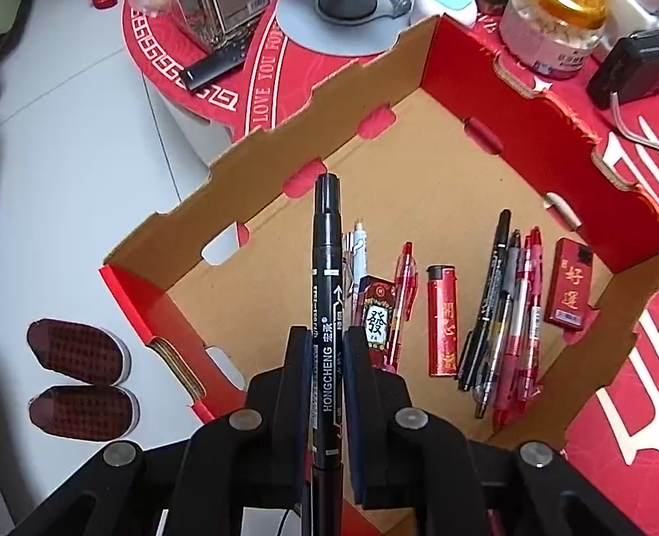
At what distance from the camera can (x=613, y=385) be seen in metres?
0.27

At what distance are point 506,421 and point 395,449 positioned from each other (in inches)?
8.82

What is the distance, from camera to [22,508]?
1.985 feet

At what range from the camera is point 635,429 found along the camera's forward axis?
25.6cm

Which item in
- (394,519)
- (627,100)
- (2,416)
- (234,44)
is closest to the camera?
(394,519)

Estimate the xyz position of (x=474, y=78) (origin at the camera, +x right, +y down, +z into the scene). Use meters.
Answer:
(0.112, -0.142, 0.275)

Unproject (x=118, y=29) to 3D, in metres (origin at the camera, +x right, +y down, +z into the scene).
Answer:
(-0.626, -0.690, 0.937)

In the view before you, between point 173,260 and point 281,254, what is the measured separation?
3.08 inches

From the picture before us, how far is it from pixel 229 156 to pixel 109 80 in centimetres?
94.5

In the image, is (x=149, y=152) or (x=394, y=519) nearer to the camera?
(x=394, y=519)

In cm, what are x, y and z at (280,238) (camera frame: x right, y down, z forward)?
(-3.6, -2.2, 30.1)

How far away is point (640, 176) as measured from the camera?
316 millimetres

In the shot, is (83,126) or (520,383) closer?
(520,383)

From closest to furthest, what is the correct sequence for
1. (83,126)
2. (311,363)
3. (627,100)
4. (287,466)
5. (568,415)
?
1. (287,466)
2. (311,363)
3. (568,415)
4. (627,100)
5. (83,126)

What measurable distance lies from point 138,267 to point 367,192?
0.17 metres

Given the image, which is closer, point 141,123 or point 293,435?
point 293,435

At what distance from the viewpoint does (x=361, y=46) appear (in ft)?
1.15

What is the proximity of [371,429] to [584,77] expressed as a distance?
446 millimetres

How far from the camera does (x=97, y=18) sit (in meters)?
0.96

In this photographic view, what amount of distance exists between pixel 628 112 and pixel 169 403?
0.84m

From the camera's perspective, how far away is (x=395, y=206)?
30.6cm

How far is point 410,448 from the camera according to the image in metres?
0.08

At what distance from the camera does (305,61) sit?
34.7 centimetres
